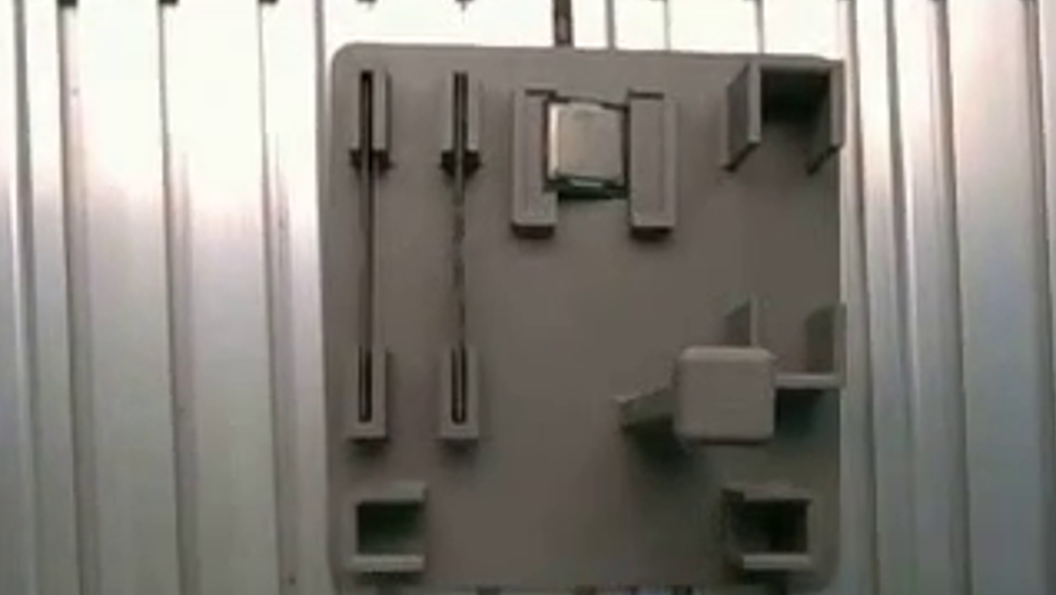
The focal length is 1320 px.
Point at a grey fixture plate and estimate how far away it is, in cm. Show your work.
Position in the image: (579, 317)
Edge pixels: (322, 319), (840, 331)
Span in pixels = √((840 - 322)² + (331 - 319)²) = 518 px
Physical span ≈ 20.5 cm
Distance = focal length × physical span / span in pixels = 1320 × 20.5 / 518 = 52.2 cm
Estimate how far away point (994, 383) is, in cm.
55.5
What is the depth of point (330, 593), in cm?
53.2
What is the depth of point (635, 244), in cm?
53.4
